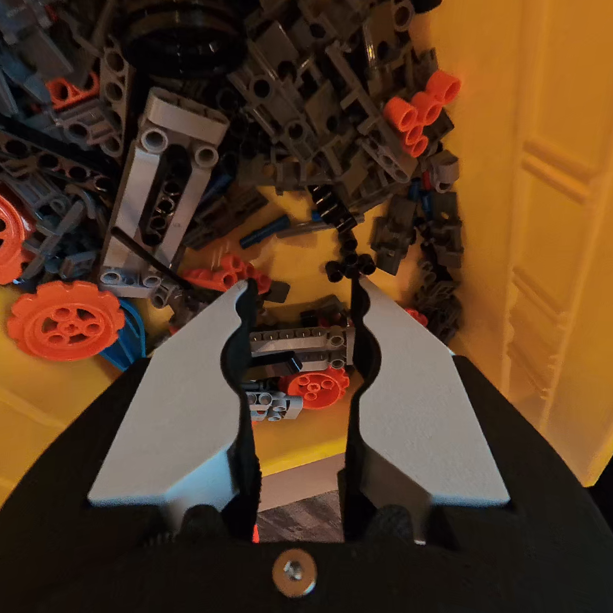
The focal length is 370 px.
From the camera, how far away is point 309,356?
19.0 cm

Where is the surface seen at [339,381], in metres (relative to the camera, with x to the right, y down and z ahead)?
(0.018, 0.041, 0.202)

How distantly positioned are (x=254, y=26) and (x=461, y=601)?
13.3 centimetres

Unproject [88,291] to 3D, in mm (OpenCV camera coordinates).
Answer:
(-84, -5, 142)

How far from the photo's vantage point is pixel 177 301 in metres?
0.17

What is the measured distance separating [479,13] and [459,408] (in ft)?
0.33

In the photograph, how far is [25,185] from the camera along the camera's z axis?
0.12m

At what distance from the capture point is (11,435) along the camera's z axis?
0.451 ft

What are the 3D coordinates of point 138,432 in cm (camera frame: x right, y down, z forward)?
(-3.4, 2.5, 7.4)

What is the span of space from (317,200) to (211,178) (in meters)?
0.04

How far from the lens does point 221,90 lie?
0.11 metres

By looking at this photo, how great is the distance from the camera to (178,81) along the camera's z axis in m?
0.11

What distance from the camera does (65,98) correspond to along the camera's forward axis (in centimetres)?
11.3

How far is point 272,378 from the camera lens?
0.21m

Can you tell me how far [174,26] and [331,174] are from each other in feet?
0.22

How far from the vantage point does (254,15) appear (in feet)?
0.34
